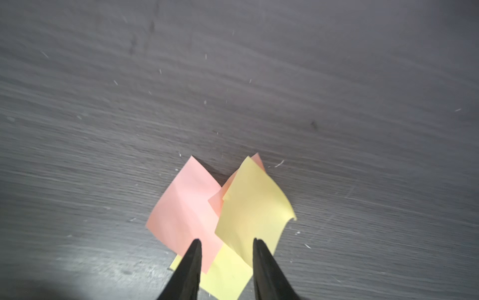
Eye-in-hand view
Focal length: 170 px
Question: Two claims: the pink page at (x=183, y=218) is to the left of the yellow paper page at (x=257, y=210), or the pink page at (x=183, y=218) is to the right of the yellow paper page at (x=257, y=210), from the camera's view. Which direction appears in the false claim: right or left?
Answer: right

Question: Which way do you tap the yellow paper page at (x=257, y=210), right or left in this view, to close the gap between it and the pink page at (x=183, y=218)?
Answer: left

